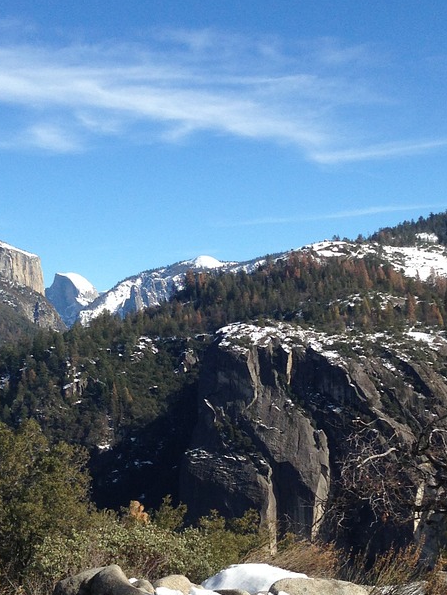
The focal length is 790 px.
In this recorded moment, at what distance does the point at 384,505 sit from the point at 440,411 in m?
2.19

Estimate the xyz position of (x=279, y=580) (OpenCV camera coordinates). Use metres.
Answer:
(0.61, 3.13, 8.70)

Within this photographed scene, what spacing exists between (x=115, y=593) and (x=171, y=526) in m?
14.4

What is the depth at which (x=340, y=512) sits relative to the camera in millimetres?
14531

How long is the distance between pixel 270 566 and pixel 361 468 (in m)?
2.83

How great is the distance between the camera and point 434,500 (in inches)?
545

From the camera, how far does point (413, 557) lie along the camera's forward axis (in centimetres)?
1145

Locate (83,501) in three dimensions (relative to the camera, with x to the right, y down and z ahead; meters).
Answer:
(-4.30, 6.30, 24.19)

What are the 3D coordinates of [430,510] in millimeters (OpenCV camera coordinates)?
(3597, 3735, 13850)

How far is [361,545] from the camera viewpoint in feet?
55.0

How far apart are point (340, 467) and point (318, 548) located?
60.0 inches

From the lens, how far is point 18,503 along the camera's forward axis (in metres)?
21.7

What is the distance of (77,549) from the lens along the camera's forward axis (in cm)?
1399

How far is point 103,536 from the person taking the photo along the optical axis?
1453 centimetres

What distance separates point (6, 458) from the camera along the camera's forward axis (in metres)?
22.9

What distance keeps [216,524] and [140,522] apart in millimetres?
7943

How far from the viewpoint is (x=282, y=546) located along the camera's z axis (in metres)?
16.2
